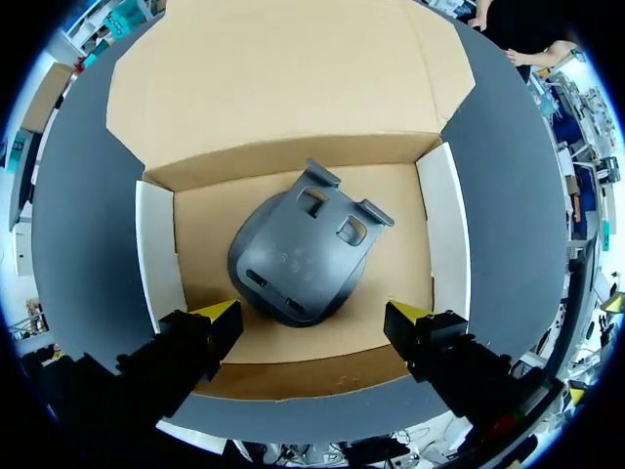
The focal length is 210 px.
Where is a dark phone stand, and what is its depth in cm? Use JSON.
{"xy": [302, 257], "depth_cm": 10.9}
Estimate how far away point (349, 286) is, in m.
0.126
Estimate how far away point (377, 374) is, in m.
0.102
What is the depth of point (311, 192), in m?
0.120
